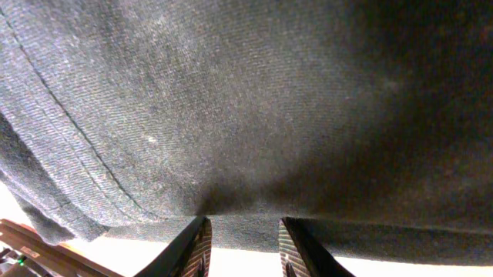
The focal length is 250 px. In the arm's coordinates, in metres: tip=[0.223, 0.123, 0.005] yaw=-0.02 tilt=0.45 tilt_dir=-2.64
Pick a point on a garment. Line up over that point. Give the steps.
Garment: pixel (271, 110)
Where the gripper would land: (250, 215)
Offset right in the image ≈ 0.004 m
Offset up in the image ≈ 0.046 m
Image right, in the arm's axes = (cos(yaw), sin(yaw)) = (cos(-0.02), sin(-0.02)) = (1.000, -0.020)
Image up, in the arm's axes = (-sin(yaw), cos(yaw)) = (0.020, 1.000)
Move = offset right × image right + offset up × image up = 0.004 × (1.000, -0.020) + 0.046 × (0.020, 1.000) = (0.005, 0.046) m
Target = tip + move = (0.223, 0.123) + (0.005, 0.046) = (0.228, 0.169) m
Length of the move = √(0.005² + 0.046²) = 0.046 m
Already lined up (within 0.02 m)? 0.046 ≥ 0.02, so no
